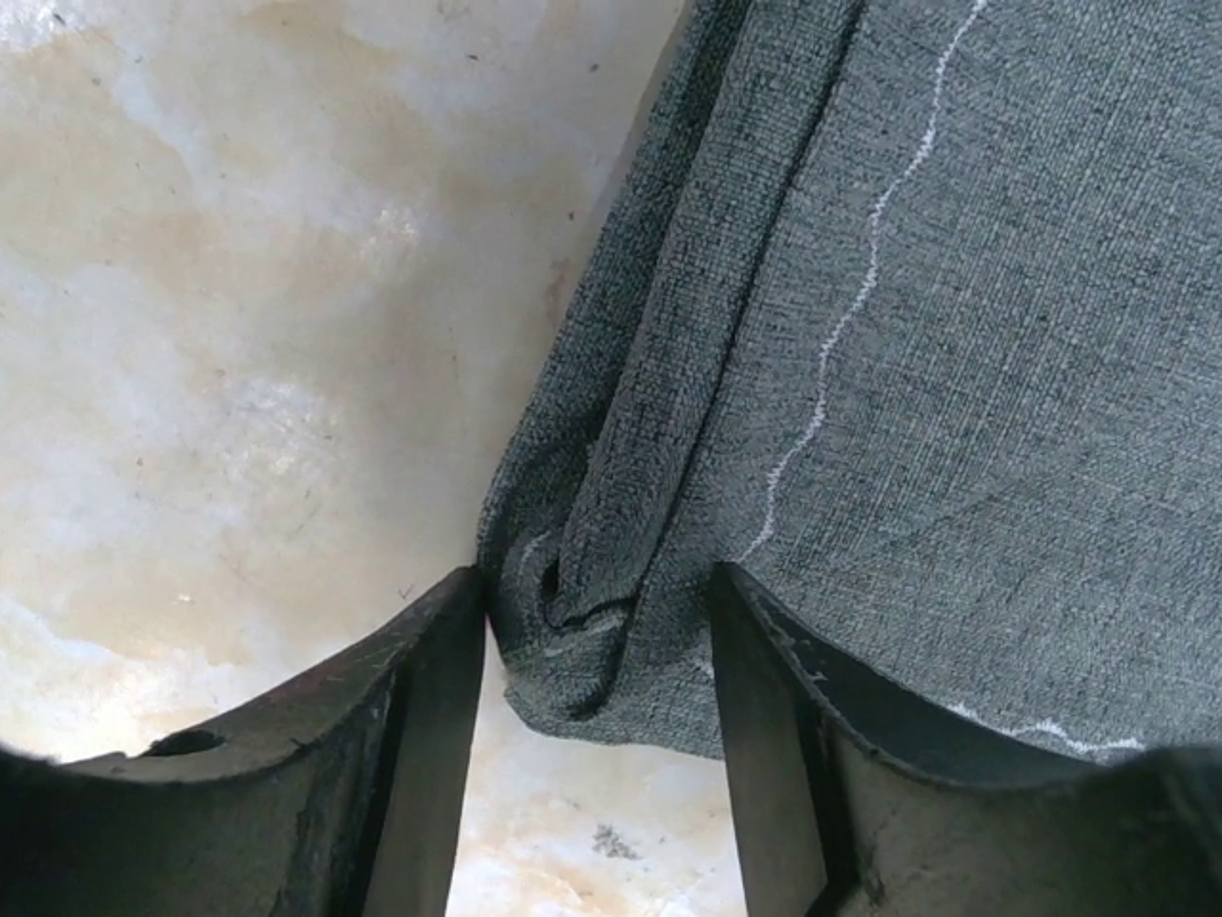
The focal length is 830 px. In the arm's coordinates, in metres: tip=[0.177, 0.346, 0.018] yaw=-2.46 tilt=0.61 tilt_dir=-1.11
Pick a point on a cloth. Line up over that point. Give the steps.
Cloth: at (984, 371)
Where the gripper would land: (595, 577)
Error right in the image ≈ 0.071 m
Error up in the image ≈ 0.037 m
Image right, in the arm's axes = (cos(yaw), sin(yaw)) = (cos(-2.46), sin(-2.46)) = (-0.777, -0.630)
Image up, in the arm's axes = (-sin(yaw), cos(yaw)) = (0.630, -0.777)
Move = error right × image right + error up × image up = 0.071 × (-0.777, -0.630) + 0.037 × (0.630, -0.777) = (-0.032, -0.073) m
Goal = tip + move = (0.177, 0.346) + (-0.032, -0.073) = (0.145, 0.273) m
Length of the move = √((-0.032)² + (-0.073)²) = 0.080 m
Lined up already (within 0.02 m)? 0.080 ≥ 0.02, so no
